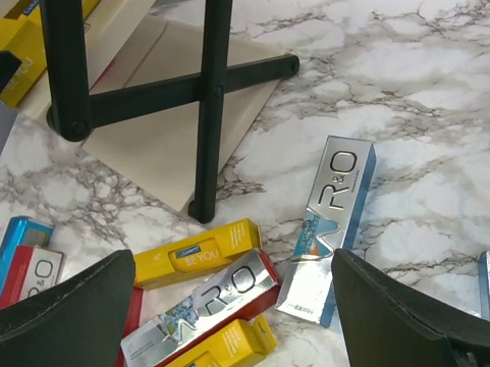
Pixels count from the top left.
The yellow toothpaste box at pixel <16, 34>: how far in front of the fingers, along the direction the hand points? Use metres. 0.210 m forward.
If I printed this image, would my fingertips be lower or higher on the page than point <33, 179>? The fingertips are lower in the image.
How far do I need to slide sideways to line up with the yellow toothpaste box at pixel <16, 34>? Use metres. 0.165 m to the left, more or less.
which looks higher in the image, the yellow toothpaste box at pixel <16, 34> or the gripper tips The yellow toothpaste box at pixel <16, 34> is higher in the image.
